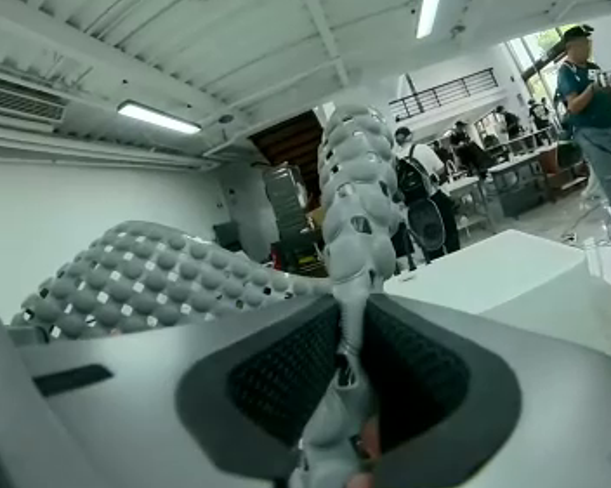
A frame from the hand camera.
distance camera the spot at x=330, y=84 roughly 3.30 meters
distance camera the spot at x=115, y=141 roughly 3.17 meters
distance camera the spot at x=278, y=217 roughly 4.26 meters
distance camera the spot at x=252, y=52 roughly 2.22 meters
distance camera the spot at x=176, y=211 roughly 4.16 meters
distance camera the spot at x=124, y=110 roughly 2.01 meters
